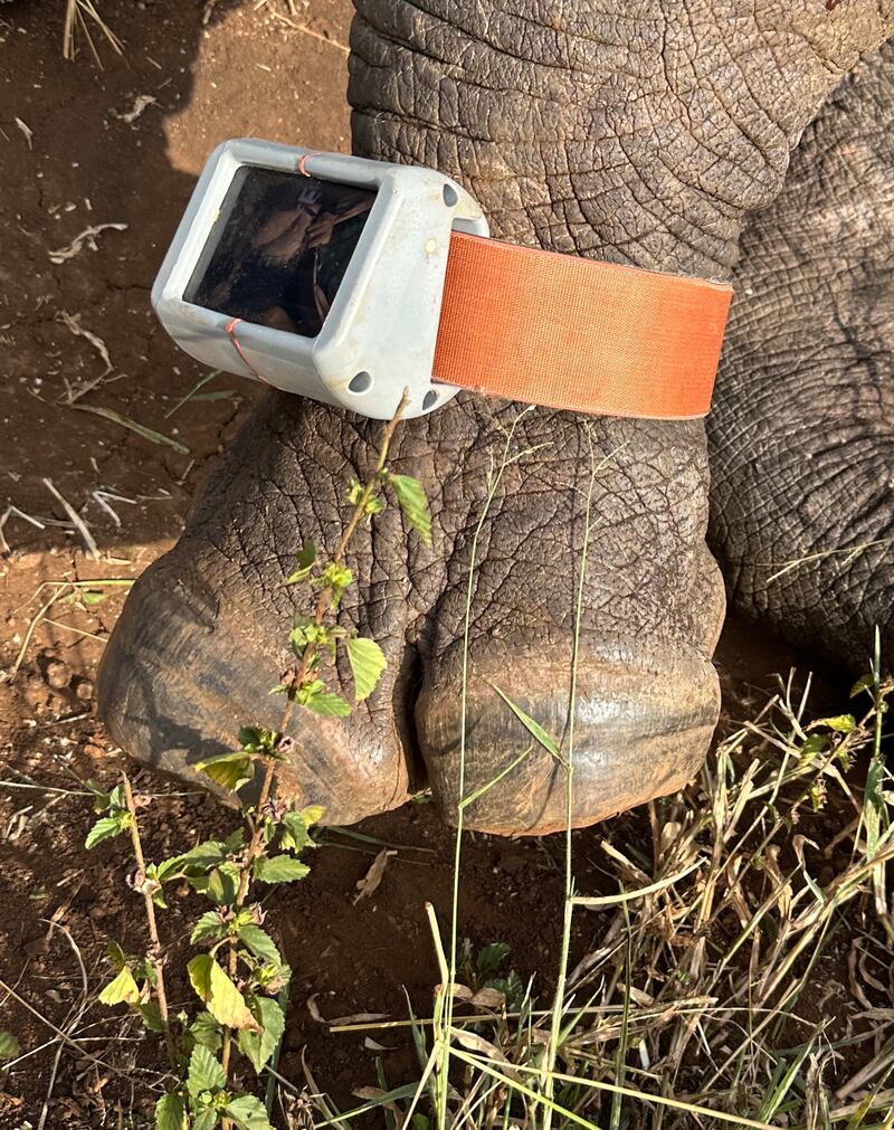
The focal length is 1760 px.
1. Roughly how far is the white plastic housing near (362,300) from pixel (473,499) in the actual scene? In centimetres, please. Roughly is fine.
9 cm
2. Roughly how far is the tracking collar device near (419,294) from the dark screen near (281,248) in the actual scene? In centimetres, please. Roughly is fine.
4 cm
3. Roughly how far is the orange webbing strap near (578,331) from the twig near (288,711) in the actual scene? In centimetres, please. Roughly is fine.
14 cm
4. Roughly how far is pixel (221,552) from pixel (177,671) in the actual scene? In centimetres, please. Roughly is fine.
4 cm
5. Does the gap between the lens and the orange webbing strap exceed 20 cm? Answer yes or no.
yes
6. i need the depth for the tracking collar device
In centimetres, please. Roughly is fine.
50 cm
